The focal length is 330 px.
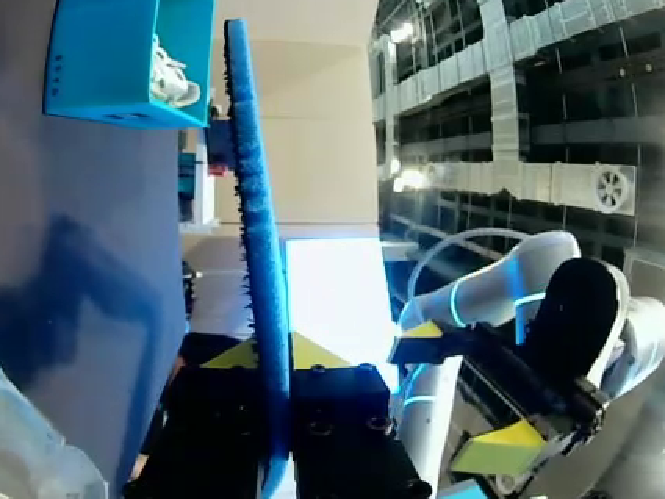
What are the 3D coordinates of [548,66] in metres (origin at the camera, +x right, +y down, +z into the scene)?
(3.313, -2.457, 3.533)

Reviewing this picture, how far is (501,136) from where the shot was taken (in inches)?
180.27

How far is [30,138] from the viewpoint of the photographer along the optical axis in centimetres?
22.3

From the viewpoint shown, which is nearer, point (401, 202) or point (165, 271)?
point (165, 271)

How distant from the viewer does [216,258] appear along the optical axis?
2.162 m

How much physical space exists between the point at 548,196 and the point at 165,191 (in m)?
4.860

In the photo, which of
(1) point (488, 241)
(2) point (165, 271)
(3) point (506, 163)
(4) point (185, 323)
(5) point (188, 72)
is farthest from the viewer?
(1) point (488, 241)

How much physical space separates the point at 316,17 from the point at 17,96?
2.586 metres

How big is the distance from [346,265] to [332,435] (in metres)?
2.119

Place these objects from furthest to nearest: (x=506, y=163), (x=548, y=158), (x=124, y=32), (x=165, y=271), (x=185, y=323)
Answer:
(x=506, y=163) → (x=548, y=158) → (x=185, y=323) → (x=165, y=271) → (x=124, y=32)

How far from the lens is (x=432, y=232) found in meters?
6.604

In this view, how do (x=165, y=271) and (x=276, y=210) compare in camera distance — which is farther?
(x=276, y=210)

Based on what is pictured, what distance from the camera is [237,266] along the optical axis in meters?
2.136

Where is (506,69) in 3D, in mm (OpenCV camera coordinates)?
(2851, -2637, 4104)

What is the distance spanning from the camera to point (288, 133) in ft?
7.698

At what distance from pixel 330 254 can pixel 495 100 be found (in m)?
4.239

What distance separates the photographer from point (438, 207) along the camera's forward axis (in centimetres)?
639.6

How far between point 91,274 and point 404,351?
44.0 cm

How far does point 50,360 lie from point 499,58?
580.7 cm

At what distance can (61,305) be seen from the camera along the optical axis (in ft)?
1.016

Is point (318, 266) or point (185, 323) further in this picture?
point (318, 266)

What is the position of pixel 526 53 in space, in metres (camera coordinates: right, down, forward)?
(3.009, -2.672, 3.626)

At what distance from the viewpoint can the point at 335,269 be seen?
2158 millimetres
